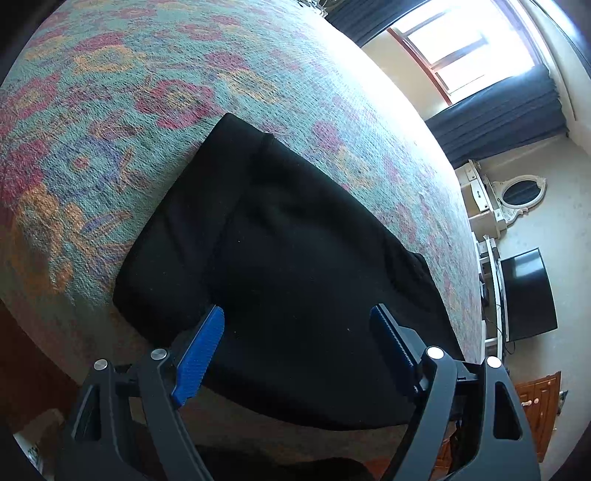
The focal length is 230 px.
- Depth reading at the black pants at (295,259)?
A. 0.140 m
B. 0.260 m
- A.
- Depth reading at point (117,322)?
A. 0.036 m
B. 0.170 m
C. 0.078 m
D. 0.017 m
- C.
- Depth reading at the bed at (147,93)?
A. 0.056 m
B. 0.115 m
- B.
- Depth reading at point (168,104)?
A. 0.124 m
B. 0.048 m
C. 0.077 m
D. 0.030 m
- A.
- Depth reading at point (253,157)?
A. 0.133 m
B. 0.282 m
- A.
